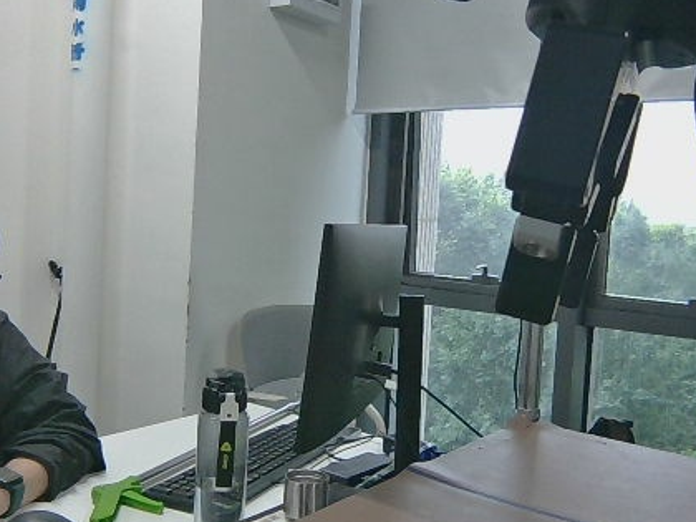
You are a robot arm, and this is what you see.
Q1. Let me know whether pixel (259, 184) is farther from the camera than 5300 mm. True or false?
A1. False.

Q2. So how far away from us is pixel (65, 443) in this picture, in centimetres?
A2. 124.1 cm.

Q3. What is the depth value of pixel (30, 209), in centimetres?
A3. 268.6 cm.

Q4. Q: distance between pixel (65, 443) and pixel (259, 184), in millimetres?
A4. 1503 mm.

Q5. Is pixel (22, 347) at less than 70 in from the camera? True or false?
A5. True.

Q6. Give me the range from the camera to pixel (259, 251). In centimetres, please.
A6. 265.6 cm.

